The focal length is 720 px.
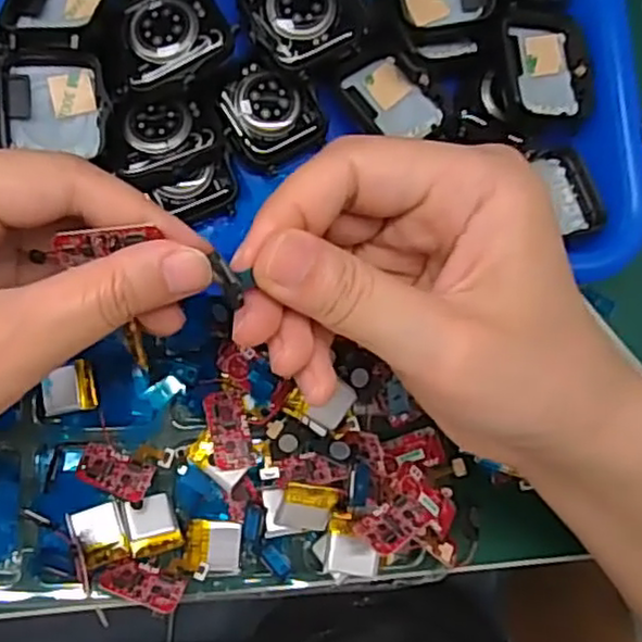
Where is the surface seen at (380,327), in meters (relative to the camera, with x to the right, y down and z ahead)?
(0.013, 0.002, 0.183)

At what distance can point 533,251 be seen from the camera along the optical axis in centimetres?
19.6

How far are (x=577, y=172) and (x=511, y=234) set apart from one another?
112mm

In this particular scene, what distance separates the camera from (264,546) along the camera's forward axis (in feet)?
0.862

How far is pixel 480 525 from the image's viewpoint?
275 millimetres

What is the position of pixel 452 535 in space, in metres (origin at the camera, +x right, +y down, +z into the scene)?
(0.045, 0.079, 0.270)

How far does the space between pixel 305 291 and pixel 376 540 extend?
0.099 metres

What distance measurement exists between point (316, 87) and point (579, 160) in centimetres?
10.1

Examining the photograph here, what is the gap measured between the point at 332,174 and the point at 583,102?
0.152m

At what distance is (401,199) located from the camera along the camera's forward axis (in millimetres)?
190

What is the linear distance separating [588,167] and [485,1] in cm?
7.4

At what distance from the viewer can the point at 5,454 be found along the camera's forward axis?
24.9 cm

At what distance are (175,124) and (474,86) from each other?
0.119 m

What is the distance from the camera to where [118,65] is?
249 millimetres

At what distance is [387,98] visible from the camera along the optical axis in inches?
11.38

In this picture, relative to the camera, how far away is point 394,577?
0.267 m

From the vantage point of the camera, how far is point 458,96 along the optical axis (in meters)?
0.296

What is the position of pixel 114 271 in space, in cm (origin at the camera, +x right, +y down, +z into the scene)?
(-5.2, -1.2, 17.4)
